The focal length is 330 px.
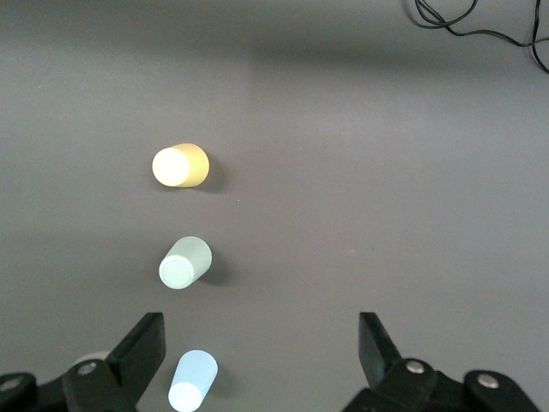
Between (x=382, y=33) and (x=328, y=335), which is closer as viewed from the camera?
(x=382, y=33)

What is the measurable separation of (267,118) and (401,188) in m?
0.26

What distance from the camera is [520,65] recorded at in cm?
54.1

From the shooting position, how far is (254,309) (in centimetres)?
61.9

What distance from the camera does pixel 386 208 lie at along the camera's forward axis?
0.58 m

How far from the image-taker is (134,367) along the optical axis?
12.1 cm

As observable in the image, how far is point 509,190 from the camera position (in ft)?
1.88

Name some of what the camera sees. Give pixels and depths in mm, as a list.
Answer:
- yellow cup (180, 165): 493 mm
- blue cup (192, 383): 550 mm
- grey-green cup (185, 263): 512 mm

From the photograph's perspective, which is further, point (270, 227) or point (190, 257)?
point (270, 227)

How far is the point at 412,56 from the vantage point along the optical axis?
54.1cm

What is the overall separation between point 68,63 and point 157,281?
40.7cm

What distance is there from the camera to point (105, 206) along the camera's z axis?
592 mm

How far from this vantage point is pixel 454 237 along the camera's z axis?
58.9 centimetres

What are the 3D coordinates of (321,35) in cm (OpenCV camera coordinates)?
(7.3, -28.0, 53.9)

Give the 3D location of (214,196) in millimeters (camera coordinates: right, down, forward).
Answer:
(-111, -20, 586)

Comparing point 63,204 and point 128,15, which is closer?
point 128,15

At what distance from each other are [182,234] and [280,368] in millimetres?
319

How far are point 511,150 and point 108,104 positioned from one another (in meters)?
0.69
